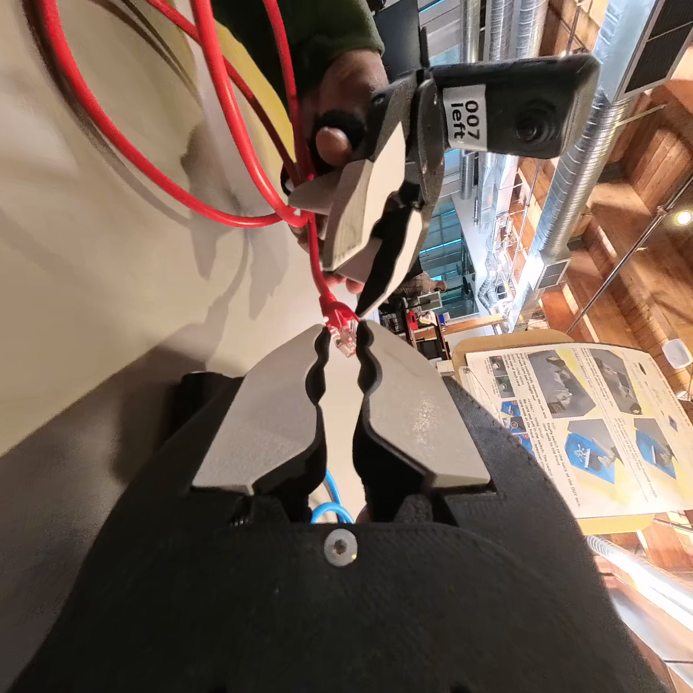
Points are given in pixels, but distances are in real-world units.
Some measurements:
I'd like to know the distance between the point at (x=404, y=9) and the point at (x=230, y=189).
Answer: ~608.2 cm.
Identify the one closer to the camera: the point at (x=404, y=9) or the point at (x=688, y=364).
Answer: The point at (x=688, y=364).
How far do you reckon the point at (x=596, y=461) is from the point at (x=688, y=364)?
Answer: ~331.9 cm.
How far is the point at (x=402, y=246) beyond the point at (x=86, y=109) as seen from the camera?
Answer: ~6.9 cm.
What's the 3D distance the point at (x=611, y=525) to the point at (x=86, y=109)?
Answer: ~68.1 cm.
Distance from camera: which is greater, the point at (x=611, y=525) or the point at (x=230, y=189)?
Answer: The point at (x=611, y=525).
